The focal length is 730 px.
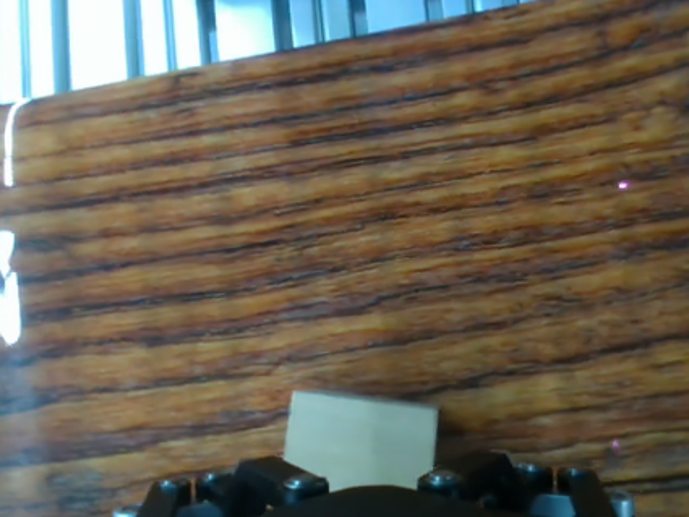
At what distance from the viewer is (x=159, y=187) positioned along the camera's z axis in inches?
15.13

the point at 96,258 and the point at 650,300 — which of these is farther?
the point at 96,258

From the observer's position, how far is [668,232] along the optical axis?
34.9 cm

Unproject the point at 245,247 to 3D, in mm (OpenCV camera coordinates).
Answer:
(-50, -6, 374)

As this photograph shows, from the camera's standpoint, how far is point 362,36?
15.04 inches

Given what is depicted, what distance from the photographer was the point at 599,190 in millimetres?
356

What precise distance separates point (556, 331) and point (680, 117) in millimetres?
123

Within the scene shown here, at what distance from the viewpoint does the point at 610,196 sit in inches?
13.98

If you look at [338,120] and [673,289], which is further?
[338,120]

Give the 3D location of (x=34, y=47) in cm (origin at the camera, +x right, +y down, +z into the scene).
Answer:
(-16.5, -11.3, 40.5)

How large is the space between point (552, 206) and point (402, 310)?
0.090 meters

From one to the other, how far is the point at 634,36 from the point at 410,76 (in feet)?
0.377

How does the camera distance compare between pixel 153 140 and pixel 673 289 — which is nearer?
pixel 673 289

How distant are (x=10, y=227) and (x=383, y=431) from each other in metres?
0.227

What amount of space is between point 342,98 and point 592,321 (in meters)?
0.169

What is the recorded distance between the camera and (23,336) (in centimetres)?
38.2

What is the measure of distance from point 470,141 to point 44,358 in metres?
0.241

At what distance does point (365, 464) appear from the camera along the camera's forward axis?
29.5 centimetres

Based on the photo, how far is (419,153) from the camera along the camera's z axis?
370mm

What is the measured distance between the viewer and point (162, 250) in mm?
379

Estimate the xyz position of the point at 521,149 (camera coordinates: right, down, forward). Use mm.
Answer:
(89, -55, 364)
